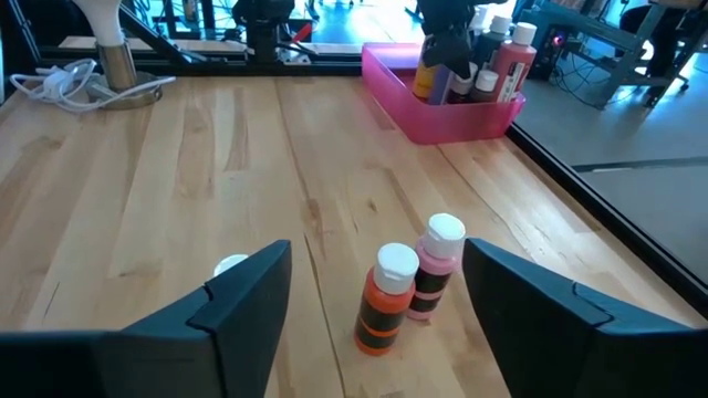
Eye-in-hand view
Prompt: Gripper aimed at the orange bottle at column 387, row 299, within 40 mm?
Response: no

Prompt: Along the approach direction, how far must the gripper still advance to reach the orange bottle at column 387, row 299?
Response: roughly 3.9 in

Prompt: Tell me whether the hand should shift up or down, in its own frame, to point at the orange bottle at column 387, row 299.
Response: down

